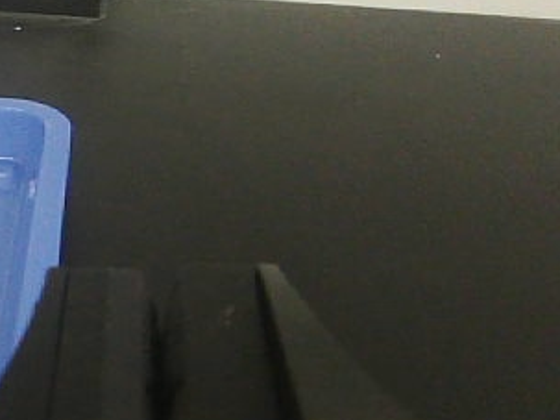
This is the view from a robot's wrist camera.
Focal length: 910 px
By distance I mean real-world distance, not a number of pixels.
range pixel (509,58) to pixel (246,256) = 40.1 centimetres
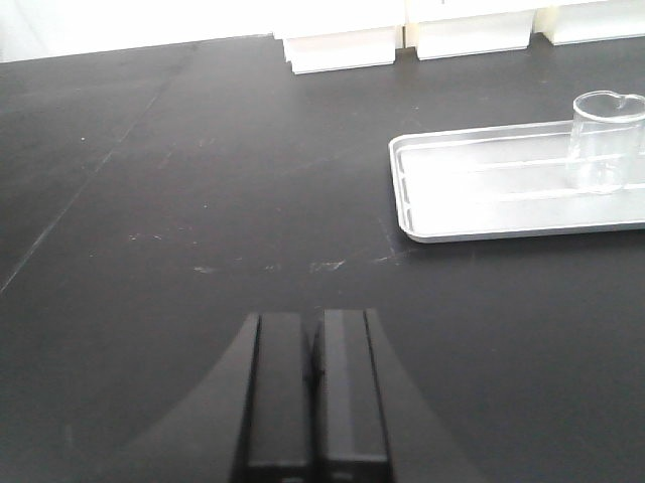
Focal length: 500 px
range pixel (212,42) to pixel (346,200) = 52.2 centimetres
